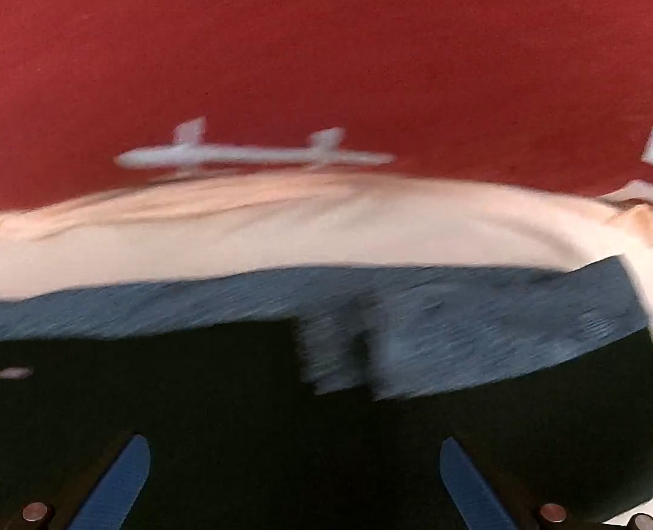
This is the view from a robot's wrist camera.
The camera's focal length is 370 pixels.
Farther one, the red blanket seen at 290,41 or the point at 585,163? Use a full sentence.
From the camera's viewpoint, the farther of the red blanket seen at 290,41 and the point at 585,163 is the point at 585,163.
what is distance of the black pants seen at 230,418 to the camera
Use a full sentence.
Judging by eye, the black pants seen at 230,418 are 0.170 meters from the camera.
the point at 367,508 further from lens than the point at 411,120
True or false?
false
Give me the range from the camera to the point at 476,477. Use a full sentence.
The point at 476,477 sits 0.082 meters from the camera.
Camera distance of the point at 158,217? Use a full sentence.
The point at 158,217 appears at a camera distance of 0.233 meters.
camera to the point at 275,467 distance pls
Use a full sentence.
Along the camera's viewing axis, the point at 275,467 is 0.161 meters out.
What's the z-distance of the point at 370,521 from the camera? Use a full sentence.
Relative to the camera, the point at 370,521 sits at a depth of 0.150 meters.
